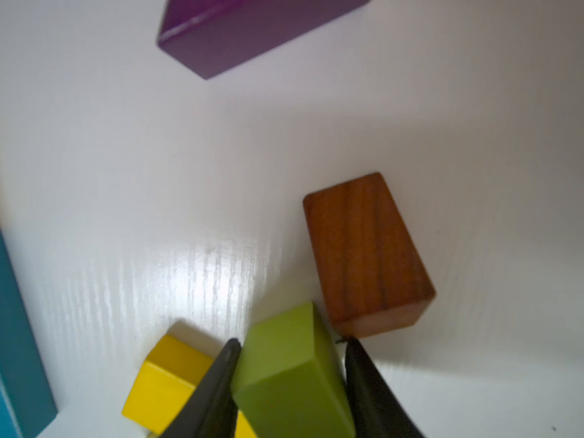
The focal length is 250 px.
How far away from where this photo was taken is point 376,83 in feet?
0.272

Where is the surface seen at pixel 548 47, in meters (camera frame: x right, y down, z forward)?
(0.083, -0.052, 0.079)

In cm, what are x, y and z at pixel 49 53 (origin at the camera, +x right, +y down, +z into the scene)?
(-8.5, -5.4, 8.3)

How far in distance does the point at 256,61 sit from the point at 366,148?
47 mm

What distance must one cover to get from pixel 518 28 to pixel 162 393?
174 millimetres

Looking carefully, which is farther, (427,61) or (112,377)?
(112,377)

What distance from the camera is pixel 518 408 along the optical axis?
0.352ft

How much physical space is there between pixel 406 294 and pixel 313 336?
0.031 m

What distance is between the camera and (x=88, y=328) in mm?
105

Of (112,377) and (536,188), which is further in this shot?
(112,377)

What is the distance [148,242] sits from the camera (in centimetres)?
9.7

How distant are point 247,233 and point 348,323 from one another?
47 mm

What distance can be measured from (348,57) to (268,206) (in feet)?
0.180

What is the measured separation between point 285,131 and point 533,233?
0.321 ft

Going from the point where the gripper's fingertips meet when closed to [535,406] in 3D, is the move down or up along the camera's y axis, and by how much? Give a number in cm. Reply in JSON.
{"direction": "down", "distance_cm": 2.5}

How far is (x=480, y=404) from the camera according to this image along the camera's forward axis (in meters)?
0.108

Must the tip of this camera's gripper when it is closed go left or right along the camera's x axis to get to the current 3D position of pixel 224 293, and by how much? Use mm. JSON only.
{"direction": "left", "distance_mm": 27}

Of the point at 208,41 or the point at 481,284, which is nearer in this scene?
the point at 208,41

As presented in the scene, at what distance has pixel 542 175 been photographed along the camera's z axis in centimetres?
8.7

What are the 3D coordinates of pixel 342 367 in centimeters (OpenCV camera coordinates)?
(1.9, 5.3, 9.5)

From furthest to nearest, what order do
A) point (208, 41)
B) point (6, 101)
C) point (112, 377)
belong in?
point (112, 377) > point (6, 101) > point (208, 41)

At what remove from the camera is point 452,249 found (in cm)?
9.5

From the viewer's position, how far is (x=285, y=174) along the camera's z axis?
91 millimetres

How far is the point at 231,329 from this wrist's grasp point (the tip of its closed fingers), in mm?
27

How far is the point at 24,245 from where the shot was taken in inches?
3.86

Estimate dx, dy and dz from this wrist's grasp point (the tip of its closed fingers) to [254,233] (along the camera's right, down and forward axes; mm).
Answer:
(-14, -44, 0)

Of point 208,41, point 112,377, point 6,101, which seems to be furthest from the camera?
point 112,377
